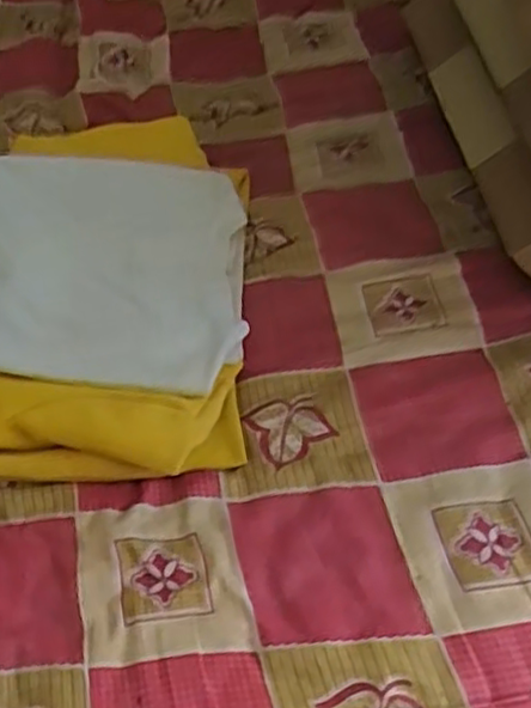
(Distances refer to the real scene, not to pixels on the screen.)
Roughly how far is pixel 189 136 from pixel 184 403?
0.28 m

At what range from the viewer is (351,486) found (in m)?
0.53

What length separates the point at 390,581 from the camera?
491mm

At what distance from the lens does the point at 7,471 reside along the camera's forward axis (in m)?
0.54

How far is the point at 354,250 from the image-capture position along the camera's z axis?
2.152 feet

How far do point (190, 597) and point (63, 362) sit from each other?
0.18 metres

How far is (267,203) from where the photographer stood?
710 millimetres

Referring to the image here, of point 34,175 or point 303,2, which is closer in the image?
point 34,175

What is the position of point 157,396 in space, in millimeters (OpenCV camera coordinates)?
(-72, 28, 532)

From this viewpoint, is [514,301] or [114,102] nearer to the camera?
[514,301]

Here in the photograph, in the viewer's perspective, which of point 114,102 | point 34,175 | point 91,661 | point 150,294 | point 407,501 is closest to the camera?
point 91,661

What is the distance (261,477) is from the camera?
53.6 cm

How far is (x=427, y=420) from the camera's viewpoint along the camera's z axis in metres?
0.56

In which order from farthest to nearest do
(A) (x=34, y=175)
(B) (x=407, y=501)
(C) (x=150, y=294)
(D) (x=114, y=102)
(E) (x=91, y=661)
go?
(D) (x=114, y=102), (A) (x=34, y=175), (C) (x=150, y=294), (B) (x=407, y=501), (E) (x=91, y=661)

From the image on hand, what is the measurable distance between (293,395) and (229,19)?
517 millimetres

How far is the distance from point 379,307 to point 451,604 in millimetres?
234

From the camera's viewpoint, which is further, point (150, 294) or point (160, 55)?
point (160, 55)

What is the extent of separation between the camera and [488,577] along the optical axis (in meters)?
0.49

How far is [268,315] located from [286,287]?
3.4 centimetres

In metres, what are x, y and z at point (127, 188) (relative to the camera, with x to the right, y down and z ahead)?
(-0.112, -0.134, 0.649)

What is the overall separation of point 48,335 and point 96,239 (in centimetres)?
9.1

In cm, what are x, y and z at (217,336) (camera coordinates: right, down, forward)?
(-3.4, -1.2, 55.5)

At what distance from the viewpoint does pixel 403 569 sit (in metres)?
0.50
